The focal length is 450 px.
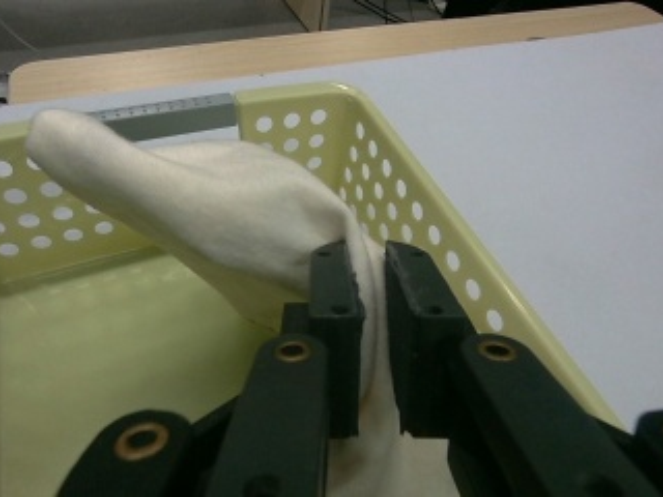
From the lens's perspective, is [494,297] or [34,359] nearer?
[494,297]

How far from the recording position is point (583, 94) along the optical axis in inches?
16.91

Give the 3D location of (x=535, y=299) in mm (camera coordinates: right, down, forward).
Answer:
(123, 31, 271)

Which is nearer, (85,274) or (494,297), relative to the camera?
(494,297)

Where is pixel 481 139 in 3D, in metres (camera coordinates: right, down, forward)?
(0.122, -0.088, 0.364)

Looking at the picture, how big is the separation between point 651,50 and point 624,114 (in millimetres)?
164

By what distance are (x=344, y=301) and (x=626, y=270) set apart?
286 mm

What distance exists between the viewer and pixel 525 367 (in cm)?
6.6

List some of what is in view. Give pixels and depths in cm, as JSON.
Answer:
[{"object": "cream cloth", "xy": [224, 218], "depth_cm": 10.8}, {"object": "perforated wall", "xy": [409, 208], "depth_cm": 21.2}]

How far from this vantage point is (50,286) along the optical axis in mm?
234

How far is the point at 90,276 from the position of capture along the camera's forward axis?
0.792ft

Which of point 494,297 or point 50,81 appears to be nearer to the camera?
point 494,297

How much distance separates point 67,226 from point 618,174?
1.275 feet

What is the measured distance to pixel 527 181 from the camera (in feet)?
1.11

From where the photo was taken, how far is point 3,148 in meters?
0.19

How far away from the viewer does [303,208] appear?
0.383 feet

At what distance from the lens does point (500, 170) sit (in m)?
0.34

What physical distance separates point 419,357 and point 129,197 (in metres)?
0.07
